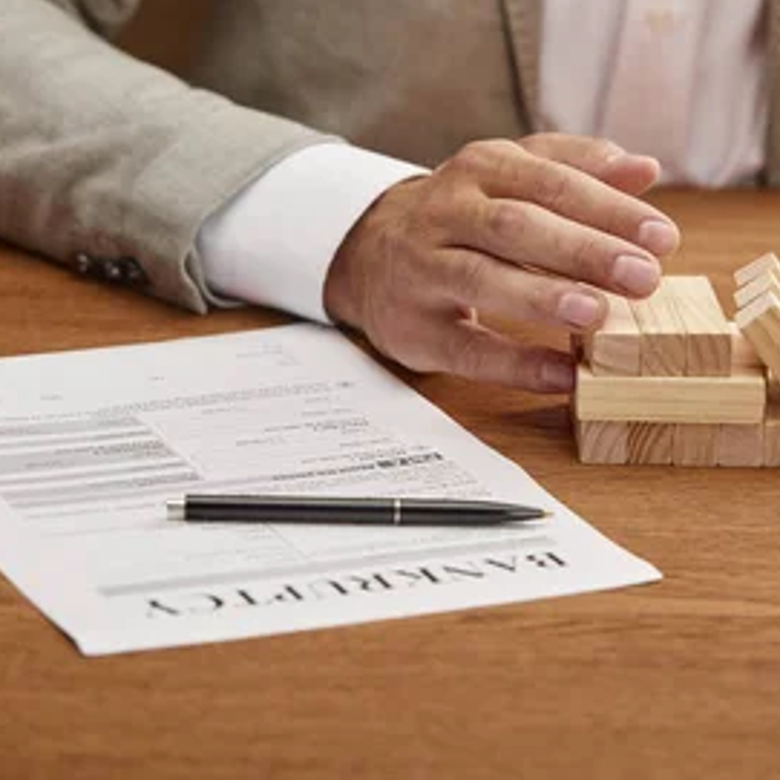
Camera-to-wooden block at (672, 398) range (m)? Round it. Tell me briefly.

Around 1.4 metres.

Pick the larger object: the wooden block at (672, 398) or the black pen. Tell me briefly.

The black pen, in real size.

